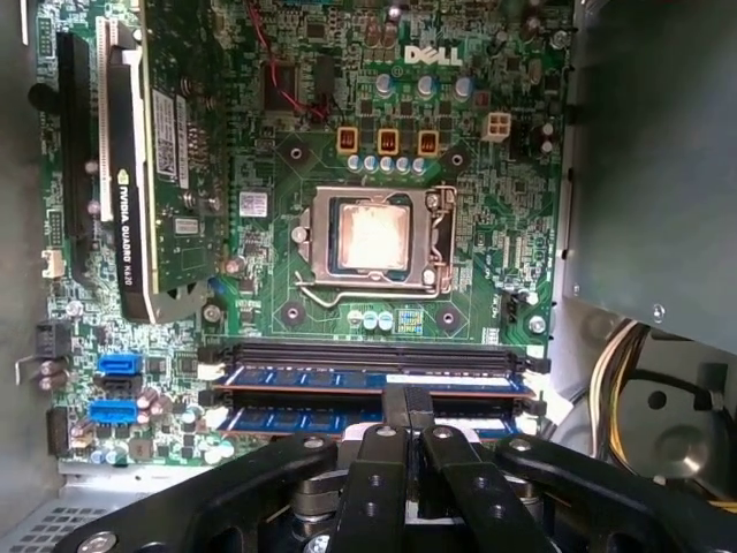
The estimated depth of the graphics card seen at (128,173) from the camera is 5.7 in.
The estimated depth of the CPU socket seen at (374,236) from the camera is 8.3 in.
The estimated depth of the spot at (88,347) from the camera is 8.7 in.
